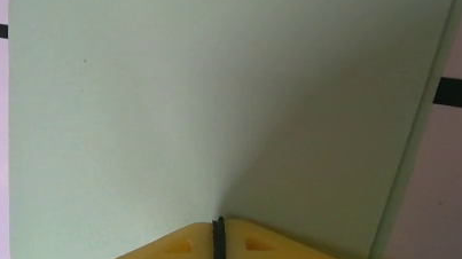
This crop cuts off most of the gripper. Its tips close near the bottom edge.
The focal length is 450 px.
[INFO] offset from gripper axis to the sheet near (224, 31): Right 0.0 centimetres; up 4.3 centimetres.
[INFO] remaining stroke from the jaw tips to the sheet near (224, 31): 1.1 centimetres.
